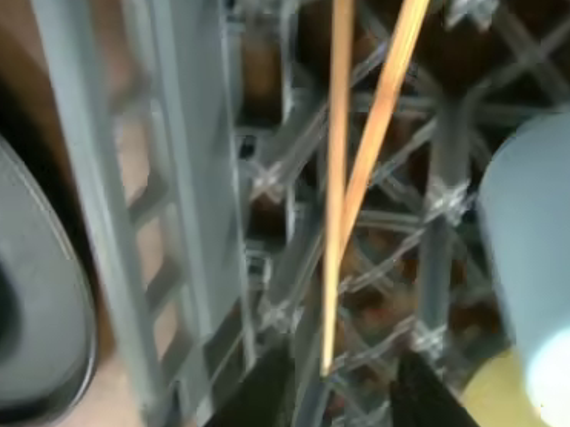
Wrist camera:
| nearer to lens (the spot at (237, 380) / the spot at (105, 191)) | The spot at (105, 191). |
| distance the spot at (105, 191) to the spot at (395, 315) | 16 cm. |
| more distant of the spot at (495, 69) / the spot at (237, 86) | The spot at (237, 86). |
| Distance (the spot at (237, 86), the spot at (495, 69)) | 11 cm. |
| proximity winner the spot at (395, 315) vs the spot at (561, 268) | The spot at (561, 268). |
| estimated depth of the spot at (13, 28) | 26 cm. |
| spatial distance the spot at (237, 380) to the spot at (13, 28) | 22 cm. |
